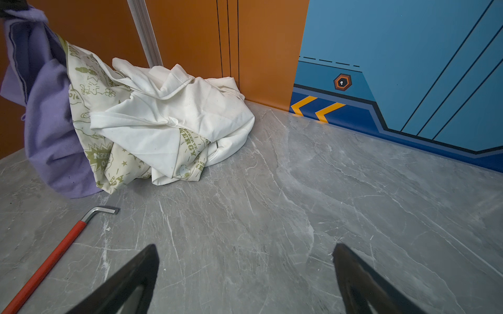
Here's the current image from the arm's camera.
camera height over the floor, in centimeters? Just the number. 31.8
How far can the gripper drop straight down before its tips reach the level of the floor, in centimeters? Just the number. 21.6
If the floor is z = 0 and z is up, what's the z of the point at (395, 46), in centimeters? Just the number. 20.3
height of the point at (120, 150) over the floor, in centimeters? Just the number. 8.1
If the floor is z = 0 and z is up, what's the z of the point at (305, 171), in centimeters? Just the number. 0.0
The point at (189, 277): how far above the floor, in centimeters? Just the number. 0.0
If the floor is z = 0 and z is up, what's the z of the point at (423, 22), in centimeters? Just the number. 24.8
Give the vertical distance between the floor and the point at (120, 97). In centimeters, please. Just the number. 15.8
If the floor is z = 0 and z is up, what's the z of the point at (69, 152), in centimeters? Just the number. 10.2
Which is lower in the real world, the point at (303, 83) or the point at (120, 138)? point at (303, 83)
